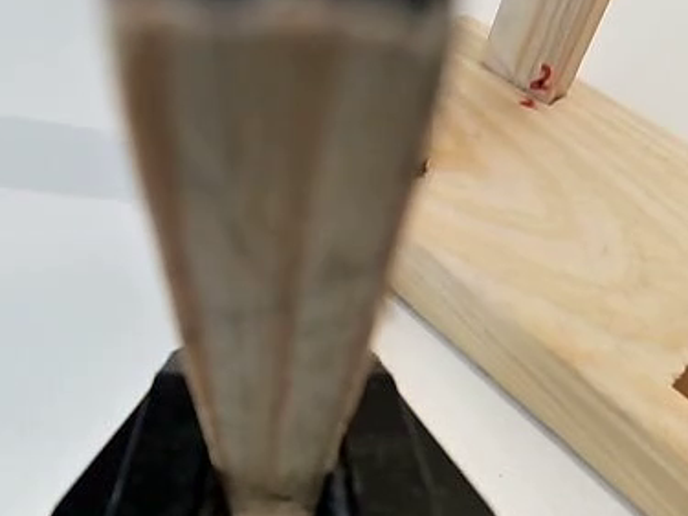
Range to the short wooden bar near (279, 224)?
0.04 m
I'd like the distance from the camera to the spot at pixel (582, 224).
0.20 m
What distance separates the spot at pixel (644, 415) from the camera?
0.15 m
How much distance separates the camera from the spot at pixel (507, 246)?
0.19 m
Estimate how far from the lens the spot at pixel (654, 151) is.
0.24 m
The spot at pixel (666, 388): how much farther than the spot at pixel (160, 434)?
0.10 m
